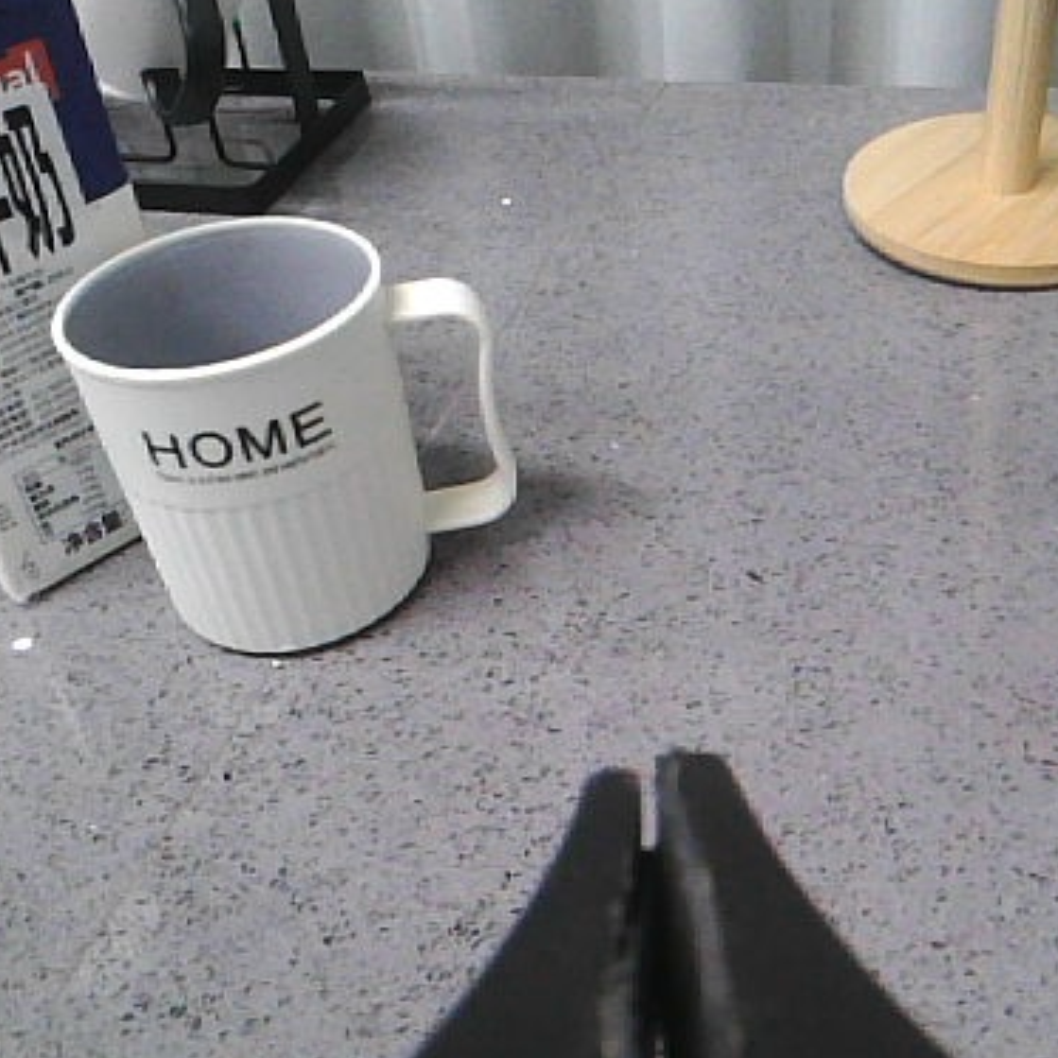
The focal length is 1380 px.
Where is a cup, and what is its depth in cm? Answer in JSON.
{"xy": [248, 526], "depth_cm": 35.3}
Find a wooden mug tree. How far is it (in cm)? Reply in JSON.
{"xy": [1011, 194], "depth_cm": 53.8}
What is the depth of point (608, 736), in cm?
35.4
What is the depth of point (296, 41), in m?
0.63
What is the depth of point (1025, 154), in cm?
53.0
